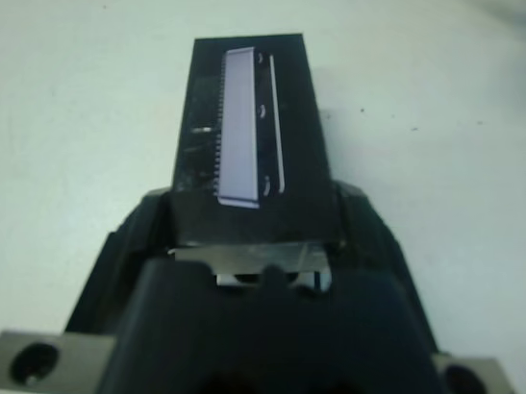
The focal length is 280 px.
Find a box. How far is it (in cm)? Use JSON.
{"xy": [253, 179], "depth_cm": 9.7}
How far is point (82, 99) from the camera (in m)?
0.21
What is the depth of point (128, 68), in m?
0.22
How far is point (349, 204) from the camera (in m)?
0.09
